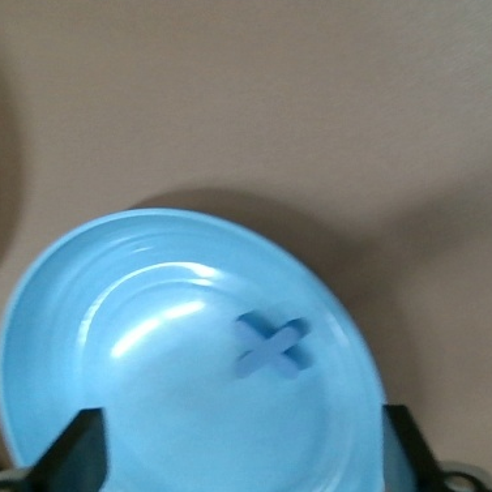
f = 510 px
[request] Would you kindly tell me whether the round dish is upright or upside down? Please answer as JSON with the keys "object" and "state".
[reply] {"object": "round dish", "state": "upright"}
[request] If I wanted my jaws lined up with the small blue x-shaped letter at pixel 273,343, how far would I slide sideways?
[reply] 0.9 cm right to line up with the small blue x-shaped letter at pixel 273,343.
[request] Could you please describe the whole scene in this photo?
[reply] A robot's wrist or hand-held gripper camera looks down on a shiny, round, light blue dish resting on a plain beige-brown surface. A small blue X-shaped piece is in the dish, and dark gripper fingers reach in from the bottom edge. Soft shadows fall across the surface around the dish.
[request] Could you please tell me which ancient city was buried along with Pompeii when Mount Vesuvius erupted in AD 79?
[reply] Herculaneum
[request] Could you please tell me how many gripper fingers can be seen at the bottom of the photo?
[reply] There are two gripper fingers in view.
